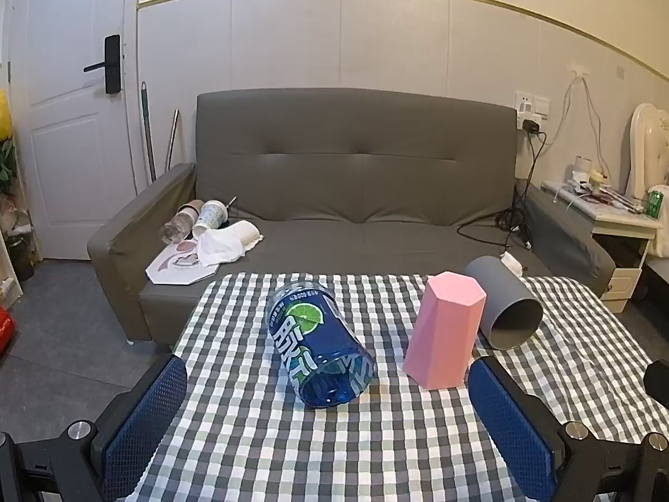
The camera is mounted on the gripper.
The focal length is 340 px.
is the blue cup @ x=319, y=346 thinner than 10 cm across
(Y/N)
Y
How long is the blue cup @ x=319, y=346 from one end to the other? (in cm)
11.7
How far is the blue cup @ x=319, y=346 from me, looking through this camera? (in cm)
25.6
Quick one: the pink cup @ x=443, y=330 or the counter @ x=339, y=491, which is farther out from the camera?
pink cup
